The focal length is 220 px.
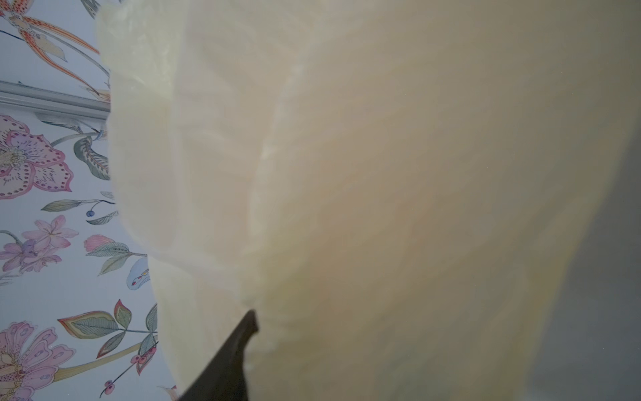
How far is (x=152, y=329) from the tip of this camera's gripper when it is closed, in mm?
554

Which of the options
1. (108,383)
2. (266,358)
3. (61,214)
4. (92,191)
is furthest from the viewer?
(92,191)

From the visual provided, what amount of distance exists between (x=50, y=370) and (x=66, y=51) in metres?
0.517

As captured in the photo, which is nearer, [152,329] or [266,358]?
[266,358]

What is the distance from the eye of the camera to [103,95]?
49.6 centimetres

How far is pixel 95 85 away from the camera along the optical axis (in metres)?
0.470

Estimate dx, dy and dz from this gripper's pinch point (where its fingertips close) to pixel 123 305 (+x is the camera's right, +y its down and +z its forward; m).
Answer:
(-0.395, 0.158, 0.360)

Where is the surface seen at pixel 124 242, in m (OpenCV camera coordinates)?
(-0.420, 0.096, 0.488)

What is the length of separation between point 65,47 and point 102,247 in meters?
0.352

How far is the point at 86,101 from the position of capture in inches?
19.42

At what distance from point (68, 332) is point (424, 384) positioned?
600mm

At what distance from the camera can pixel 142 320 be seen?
0.467 metres

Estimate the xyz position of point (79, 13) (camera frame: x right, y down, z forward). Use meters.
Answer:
(-0.380, -0.272, 0.358)

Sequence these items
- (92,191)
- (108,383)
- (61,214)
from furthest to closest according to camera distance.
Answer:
(92,191) > (61,214) > (108,383)

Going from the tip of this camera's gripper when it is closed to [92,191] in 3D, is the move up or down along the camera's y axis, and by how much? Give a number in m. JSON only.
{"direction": "up", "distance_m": 0.057}

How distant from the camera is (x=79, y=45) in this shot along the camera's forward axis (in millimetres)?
399

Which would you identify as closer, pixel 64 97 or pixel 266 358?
pixel 266 358

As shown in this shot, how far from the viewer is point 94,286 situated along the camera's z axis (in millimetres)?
439

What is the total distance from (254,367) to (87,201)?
24.10 inches

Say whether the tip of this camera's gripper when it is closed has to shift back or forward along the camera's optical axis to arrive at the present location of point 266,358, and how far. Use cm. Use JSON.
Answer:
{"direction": "back", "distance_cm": 2.1}

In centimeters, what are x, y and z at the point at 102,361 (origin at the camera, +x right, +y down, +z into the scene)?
(-39.7, 28.8, 41.5)

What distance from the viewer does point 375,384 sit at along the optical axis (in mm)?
80

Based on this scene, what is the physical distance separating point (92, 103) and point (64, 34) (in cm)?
15.5

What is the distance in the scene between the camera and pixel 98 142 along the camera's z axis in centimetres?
51.5

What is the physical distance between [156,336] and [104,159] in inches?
15.24

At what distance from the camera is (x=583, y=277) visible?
7.3 centimetres

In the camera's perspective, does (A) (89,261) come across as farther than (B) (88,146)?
No
